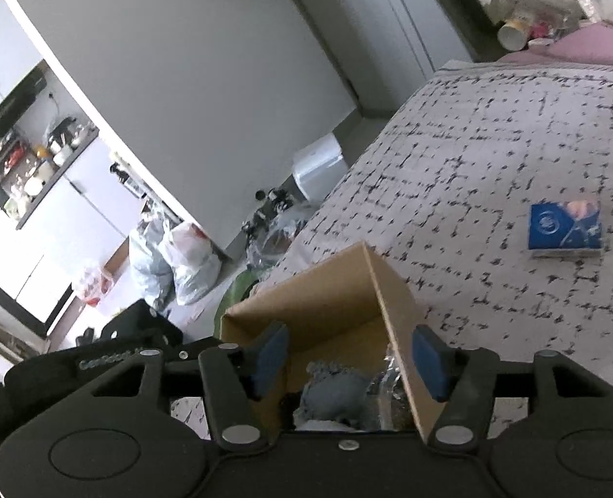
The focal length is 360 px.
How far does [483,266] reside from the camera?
0.30 m

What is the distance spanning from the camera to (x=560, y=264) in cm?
25.3

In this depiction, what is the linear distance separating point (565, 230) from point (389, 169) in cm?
25.7

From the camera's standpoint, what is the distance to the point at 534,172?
32.9cm

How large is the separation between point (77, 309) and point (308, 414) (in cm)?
262.3

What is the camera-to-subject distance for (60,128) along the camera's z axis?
1956mm

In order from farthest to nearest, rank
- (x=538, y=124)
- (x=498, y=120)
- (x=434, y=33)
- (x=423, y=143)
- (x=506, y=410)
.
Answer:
(x=434, y=33), (x=423, y=143), (x=498, y=120), (x=538, y=124), (x=506, y=410)

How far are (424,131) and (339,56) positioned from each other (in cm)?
116.2

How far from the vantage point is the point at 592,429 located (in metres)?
0.04

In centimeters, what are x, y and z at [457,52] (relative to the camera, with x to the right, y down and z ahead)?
(49.4, -66.7, 101.9)

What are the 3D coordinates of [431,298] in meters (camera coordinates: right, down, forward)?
(0.114, 0.046, 0.317)

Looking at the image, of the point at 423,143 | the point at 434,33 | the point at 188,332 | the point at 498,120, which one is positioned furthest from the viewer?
the point at 188,332

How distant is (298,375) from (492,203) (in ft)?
0.88

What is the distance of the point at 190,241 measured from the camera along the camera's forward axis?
4.372 ft

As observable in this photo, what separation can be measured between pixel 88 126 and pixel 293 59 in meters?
1.54

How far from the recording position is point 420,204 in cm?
40.4

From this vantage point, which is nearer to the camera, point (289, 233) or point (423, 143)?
point (423, 143)

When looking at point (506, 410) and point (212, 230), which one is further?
point (212, 230)

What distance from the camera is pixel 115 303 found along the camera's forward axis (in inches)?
75.29

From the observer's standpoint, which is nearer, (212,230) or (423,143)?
(423,143)

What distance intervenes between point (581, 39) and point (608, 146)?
0.29 metres

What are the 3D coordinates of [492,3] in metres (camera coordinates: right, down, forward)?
(0.348, -0.485, 0.520)

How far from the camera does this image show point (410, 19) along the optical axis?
3.388 feet
